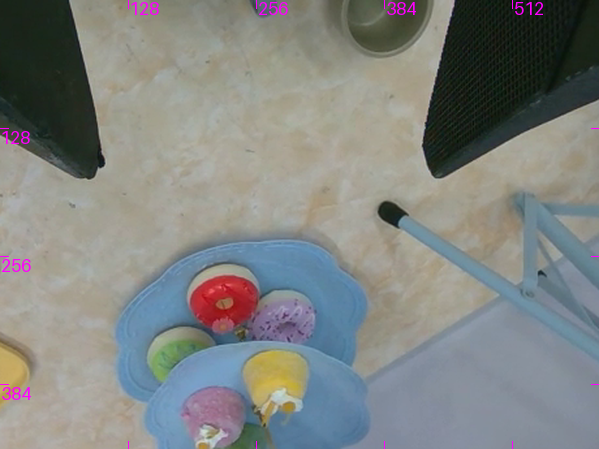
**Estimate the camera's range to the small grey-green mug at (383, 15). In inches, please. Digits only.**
17.0

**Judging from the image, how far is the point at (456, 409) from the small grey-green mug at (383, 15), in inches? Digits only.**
17.5

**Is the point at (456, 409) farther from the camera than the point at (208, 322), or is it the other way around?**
point at (456, 409)

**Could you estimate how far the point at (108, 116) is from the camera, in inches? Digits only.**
17.0

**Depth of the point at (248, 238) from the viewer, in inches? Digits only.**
20.9

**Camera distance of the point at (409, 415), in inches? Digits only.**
26.4

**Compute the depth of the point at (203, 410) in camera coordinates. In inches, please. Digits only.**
18.4

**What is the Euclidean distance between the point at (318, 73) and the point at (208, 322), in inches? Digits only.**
9.8

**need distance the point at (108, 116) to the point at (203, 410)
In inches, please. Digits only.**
10.0

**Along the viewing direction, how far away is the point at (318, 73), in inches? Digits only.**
18.1

